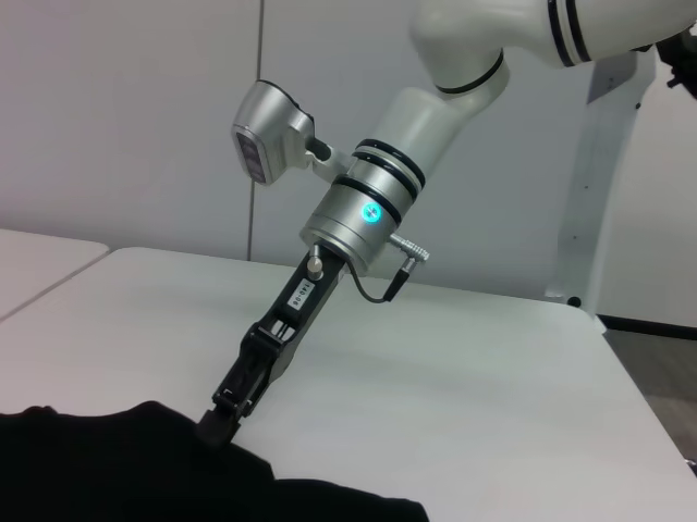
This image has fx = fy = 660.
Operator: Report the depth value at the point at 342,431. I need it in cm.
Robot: About 49.2 cm.
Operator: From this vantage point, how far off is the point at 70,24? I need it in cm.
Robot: Somewhere near 79.6 cm.
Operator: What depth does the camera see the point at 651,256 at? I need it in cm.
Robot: 212.2 cm from the camera.
